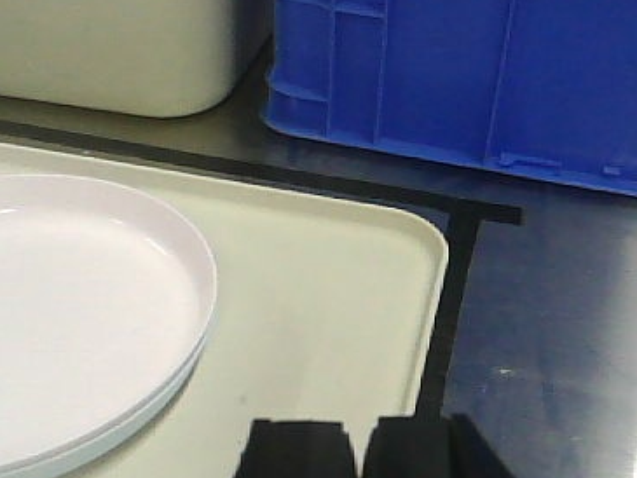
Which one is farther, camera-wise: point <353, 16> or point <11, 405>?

Point <353, 16>.

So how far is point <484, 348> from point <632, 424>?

About 69 mm.

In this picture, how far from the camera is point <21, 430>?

About 328 mm.

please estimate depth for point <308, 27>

About 479 mm.

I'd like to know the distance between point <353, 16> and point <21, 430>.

About 269 mm.

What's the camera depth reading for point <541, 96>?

About 459 mm.

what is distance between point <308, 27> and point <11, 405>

About 255 mm.

